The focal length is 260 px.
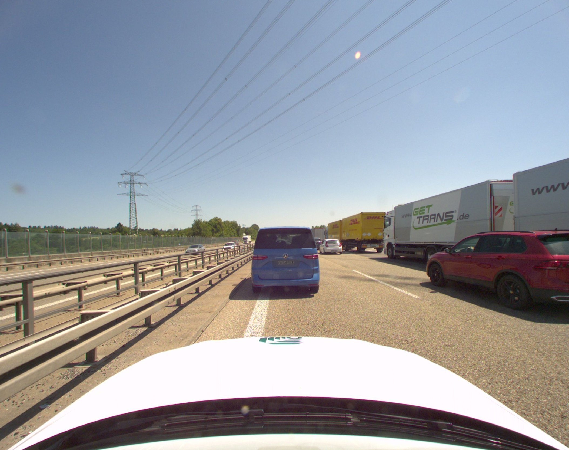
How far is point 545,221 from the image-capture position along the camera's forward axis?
8203 mm

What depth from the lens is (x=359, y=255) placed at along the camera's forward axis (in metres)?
22.4

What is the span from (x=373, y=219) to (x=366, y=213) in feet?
3.02

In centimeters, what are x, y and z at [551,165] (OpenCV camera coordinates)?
(786, -172, 808)

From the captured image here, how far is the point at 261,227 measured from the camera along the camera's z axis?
7.22 meters

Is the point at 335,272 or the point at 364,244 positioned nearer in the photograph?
the point at 335,272

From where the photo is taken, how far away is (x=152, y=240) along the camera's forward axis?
158 feet

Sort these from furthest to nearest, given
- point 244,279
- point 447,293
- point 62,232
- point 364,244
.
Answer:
point 62,232
point 364,244
point 244,279
point 447,293

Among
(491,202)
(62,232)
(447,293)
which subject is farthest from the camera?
(62,232)

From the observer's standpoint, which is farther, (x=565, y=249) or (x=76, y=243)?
(x=76, y=243)

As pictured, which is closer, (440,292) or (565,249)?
(565,249)

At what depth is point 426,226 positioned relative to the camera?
14511 mm

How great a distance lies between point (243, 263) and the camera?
1513 centimetres

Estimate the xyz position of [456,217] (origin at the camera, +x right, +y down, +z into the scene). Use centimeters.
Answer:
(784, -33, 1224)

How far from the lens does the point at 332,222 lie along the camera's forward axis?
3930 cm

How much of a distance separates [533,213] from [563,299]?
4933 millimetres

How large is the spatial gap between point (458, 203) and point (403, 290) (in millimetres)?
7007

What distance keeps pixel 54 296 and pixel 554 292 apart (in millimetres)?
9697

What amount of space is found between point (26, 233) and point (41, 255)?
249 cm

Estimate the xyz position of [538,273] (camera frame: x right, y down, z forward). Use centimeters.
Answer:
(475, 90, 502)

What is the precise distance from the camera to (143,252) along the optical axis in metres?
42.4

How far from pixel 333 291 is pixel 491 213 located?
24.0ft

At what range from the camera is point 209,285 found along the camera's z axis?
8237mm
